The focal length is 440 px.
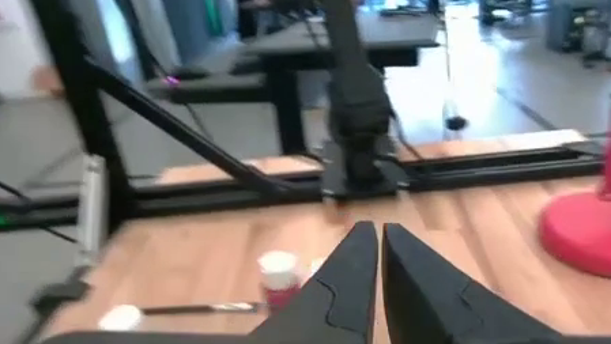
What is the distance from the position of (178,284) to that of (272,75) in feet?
2.327

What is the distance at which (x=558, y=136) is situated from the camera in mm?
750

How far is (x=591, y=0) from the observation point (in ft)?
13.902

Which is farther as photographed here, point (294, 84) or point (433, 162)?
point (294, 84)

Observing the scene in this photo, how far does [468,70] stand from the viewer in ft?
14.683

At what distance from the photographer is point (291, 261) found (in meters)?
0.370

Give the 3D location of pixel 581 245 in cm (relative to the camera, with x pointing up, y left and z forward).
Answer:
(-7.9, -29.6, 44.6)

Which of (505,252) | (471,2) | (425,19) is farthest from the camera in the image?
(471,2)

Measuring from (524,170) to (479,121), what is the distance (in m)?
2.745

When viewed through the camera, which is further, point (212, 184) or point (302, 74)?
point (302, 74)

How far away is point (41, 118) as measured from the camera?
4512 millimetres

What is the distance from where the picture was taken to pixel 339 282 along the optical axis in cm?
7.3

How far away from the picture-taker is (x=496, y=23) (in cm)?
553.6

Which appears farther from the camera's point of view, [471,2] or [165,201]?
[471,2]

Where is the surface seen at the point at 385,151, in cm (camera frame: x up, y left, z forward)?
(3.0, -12.2, 65.9)

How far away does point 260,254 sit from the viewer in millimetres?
556

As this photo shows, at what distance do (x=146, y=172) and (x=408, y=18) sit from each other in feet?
6.819

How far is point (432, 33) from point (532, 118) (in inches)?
94.49

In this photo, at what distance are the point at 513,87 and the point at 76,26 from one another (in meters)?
3.905

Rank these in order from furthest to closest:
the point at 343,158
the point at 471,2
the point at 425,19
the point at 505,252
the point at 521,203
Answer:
the point at 471,2 > the point at 425,19 > the point at 343,158 > the point at 521,203 > the point at 505,252

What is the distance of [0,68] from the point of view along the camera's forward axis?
17.048 feet

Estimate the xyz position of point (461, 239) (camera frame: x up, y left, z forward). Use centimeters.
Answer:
(-8.4, -19.3, 52.8)

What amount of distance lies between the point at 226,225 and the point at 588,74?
4.337 meters
